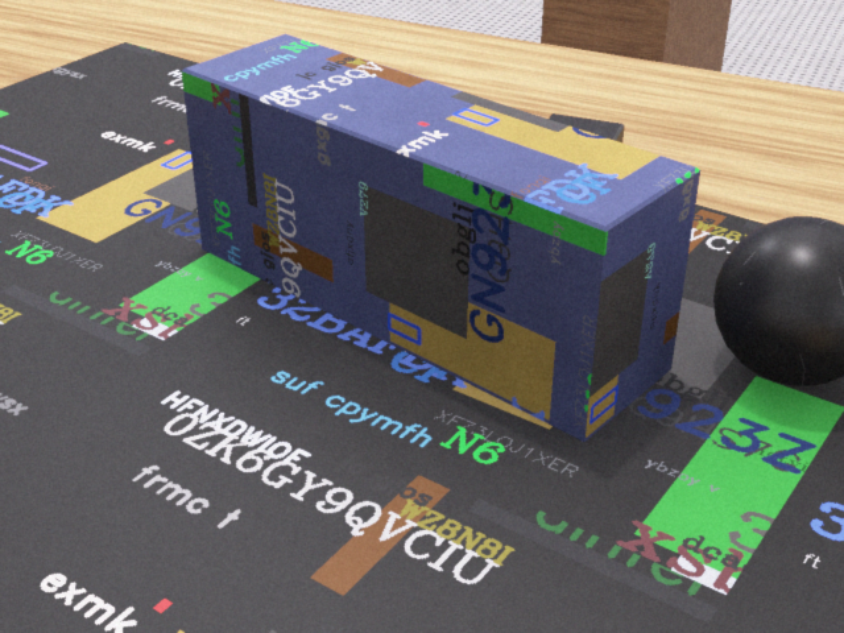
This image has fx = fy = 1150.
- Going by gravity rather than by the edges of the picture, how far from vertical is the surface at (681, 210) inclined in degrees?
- 0 degrees
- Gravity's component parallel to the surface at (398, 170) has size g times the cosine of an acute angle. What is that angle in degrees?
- 0 degrees
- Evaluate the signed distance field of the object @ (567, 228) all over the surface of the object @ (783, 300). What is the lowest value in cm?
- 1cm
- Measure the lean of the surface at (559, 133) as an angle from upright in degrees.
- 90 degrees
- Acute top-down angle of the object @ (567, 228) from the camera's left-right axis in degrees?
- 41 degrees
